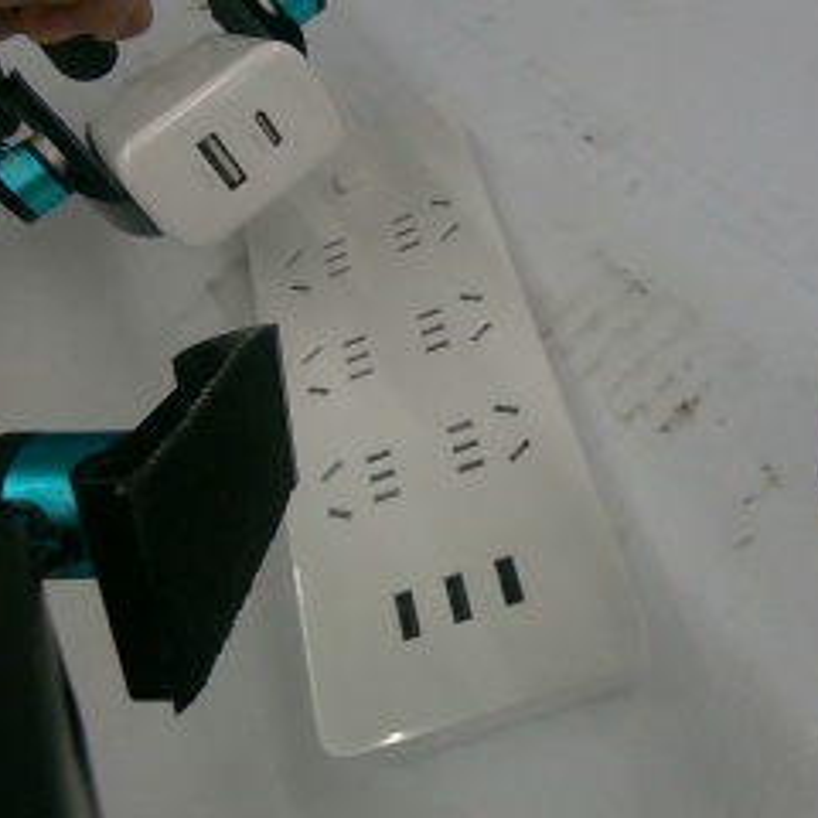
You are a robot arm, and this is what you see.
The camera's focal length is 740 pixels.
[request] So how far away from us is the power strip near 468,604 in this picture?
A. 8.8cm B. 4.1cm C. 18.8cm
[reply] C
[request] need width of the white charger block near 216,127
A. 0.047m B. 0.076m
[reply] A
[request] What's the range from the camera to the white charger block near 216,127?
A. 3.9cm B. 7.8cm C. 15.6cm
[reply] C
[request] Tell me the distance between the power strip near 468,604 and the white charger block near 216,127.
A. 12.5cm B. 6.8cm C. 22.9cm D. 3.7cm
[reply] A
